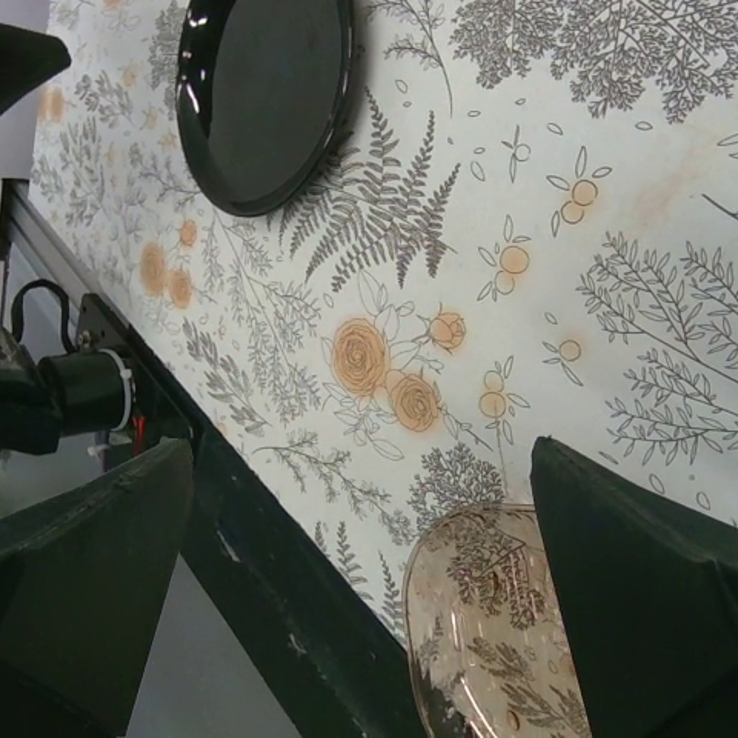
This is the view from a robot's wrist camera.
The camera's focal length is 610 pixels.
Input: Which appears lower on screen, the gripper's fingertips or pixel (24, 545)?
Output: Pixel (24, 545)
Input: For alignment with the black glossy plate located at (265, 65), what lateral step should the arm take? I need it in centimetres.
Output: Left 5.6 cm
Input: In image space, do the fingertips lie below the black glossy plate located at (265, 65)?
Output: Yes
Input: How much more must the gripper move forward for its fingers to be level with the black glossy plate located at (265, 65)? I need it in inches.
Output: 10.3 in
